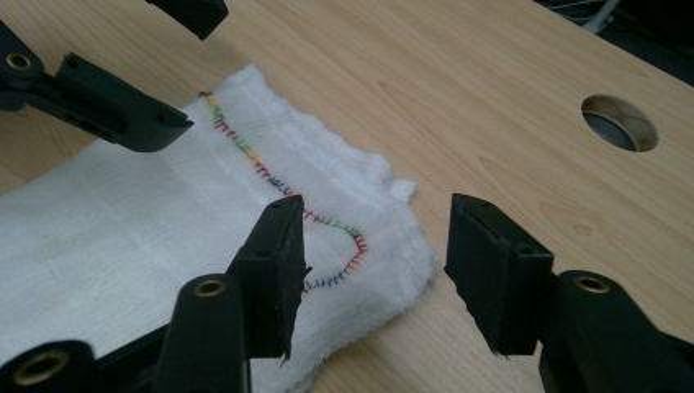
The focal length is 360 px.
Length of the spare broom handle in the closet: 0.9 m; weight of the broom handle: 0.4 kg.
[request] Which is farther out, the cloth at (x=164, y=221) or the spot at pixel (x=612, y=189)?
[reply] My answer is the spot at pixel (x=612, y=189).
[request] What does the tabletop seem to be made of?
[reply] Light wood or wood laminate
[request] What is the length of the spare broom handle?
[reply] 0.9 m
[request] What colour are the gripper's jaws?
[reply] Black
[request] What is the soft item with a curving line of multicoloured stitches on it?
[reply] It is a piece of cloth, like a small towel.
